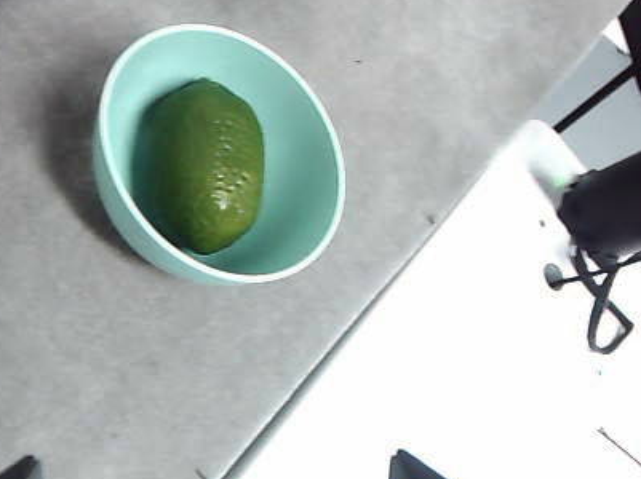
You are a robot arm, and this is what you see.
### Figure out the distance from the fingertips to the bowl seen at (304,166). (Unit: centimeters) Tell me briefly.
About 25.4 cm from the bowl seen at (304,166).

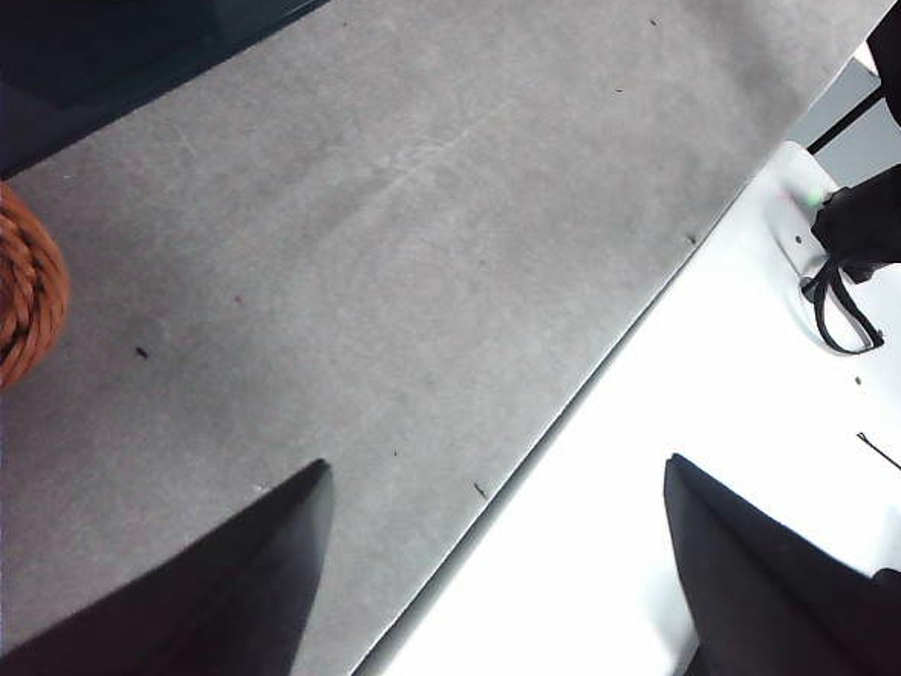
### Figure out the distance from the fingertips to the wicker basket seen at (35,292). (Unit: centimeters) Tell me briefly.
About 17.1 cm from the wicker basket seen at (35,292).

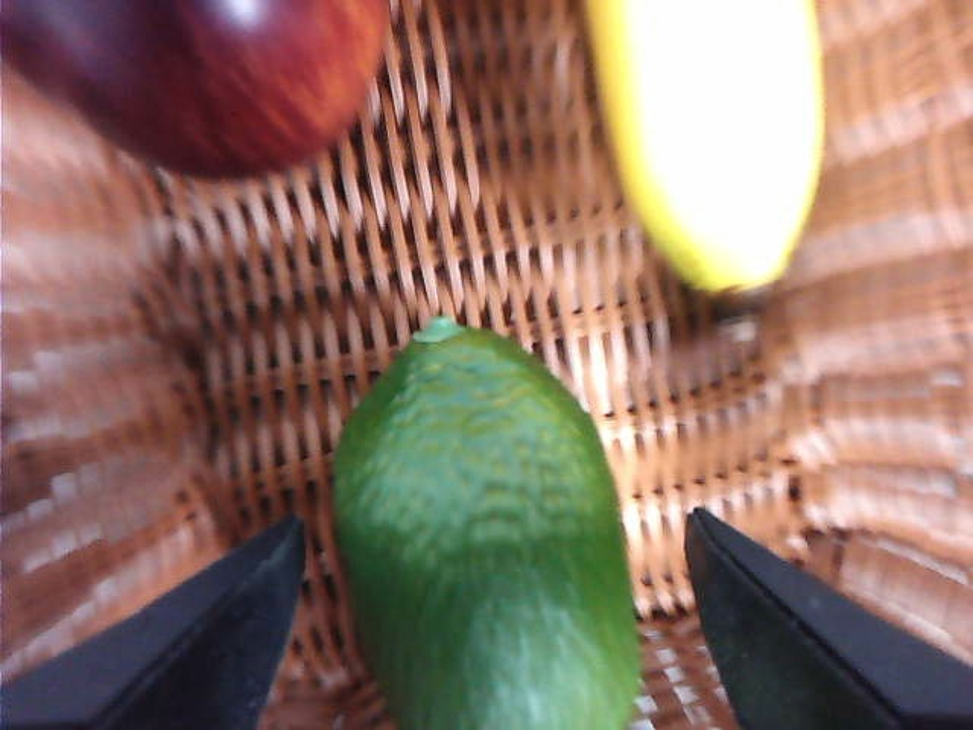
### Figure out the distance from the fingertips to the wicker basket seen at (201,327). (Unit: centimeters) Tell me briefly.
About 8.3 cm from the wicker basket seen at (201,327).

